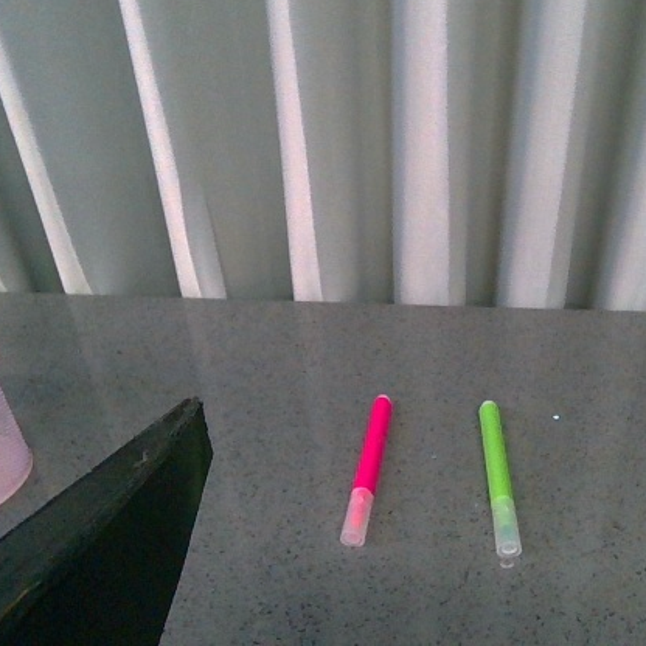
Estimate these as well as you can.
[INFO] the pink pen side relative to gripper (left/right): Left
[INFO] wrist-cam vertical offset from the gripper's centerline to the pink pen: 10.3 inches down
